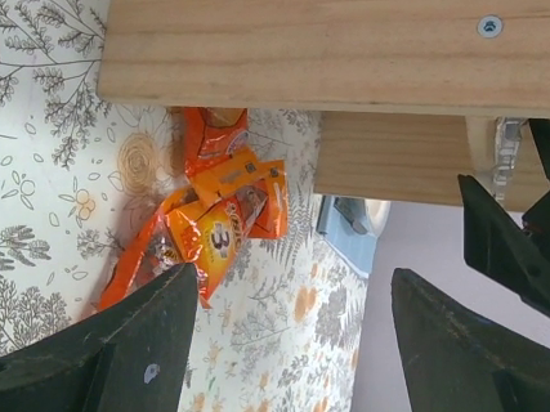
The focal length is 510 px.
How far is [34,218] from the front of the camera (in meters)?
0.262

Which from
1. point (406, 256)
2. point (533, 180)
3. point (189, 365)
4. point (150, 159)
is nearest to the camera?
point (150, 159)

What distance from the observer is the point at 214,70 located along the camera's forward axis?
0.870ft

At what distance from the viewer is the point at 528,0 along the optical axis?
8.17 inches

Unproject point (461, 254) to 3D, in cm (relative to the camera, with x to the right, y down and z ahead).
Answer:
(36.4, 9.4, 96.5)

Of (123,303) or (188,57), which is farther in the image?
(188,57)

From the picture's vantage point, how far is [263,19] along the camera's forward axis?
0.843 feet

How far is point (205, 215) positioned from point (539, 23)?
0.236 m

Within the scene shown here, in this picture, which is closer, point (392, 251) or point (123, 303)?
point (123, 303)

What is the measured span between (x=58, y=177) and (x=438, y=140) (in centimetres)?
44.5

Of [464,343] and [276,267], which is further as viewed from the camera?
[276,267]

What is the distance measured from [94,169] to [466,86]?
0.678 feet

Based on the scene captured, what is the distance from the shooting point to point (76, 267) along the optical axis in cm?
29.1

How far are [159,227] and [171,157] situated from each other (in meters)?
0.066

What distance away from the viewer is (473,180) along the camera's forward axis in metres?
0.350

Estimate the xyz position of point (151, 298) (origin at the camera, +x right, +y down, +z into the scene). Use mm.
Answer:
(-28, 21, 114)

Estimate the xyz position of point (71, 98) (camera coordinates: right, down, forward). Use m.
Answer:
(-0.109, -0.058, 0.277)

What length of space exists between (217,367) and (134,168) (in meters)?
0.216

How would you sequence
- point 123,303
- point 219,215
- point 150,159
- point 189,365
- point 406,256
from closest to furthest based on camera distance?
point 123,303
point 150,159
point 219,215
point 189,365
point 406,256

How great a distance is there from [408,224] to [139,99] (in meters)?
0.812

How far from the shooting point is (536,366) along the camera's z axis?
0.074 m

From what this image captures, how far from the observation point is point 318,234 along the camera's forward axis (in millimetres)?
677

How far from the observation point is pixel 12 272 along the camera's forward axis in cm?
25.3
